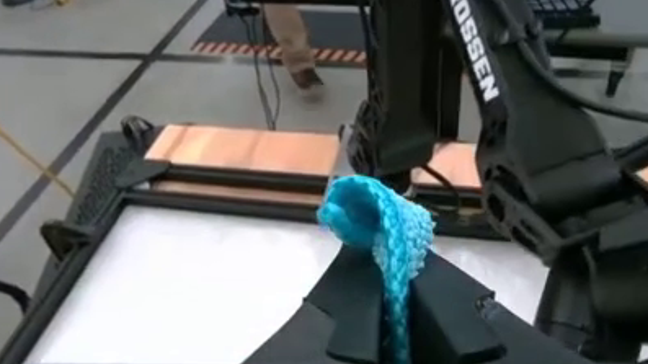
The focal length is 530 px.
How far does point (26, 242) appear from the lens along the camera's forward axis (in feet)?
6.29

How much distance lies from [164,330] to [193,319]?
34 millimetres

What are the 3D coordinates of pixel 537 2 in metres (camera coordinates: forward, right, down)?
(0.820, 0.337, -0.283)

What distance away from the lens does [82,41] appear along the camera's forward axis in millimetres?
3003

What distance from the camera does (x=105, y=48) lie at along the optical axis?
2908mm

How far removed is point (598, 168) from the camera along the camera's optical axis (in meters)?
0.29

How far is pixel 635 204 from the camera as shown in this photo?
28.6cm

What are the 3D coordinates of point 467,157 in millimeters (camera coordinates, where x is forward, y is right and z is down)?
(691, 189, -32)

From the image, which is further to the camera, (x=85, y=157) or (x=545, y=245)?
(x=85, y=157)

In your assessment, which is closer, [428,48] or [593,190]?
[593,190]

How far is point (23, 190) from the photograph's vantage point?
213.2 centimetres

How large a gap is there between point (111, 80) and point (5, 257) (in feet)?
3.62

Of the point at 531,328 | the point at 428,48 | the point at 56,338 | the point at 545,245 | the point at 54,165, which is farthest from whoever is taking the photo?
the point at 54,165

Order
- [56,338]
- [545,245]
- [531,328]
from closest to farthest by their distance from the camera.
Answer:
[531,328] < [545,245] < [56,338]

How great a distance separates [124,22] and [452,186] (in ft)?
9.73

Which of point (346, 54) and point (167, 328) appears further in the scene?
point (346, 54)

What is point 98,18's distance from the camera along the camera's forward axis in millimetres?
3196

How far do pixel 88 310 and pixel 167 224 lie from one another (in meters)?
0.14

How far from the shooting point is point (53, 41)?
3.04 m

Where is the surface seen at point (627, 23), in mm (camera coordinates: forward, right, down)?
(791, 464, -242)

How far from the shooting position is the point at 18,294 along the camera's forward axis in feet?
5.30

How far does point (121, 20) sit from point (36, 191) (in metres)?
1.44
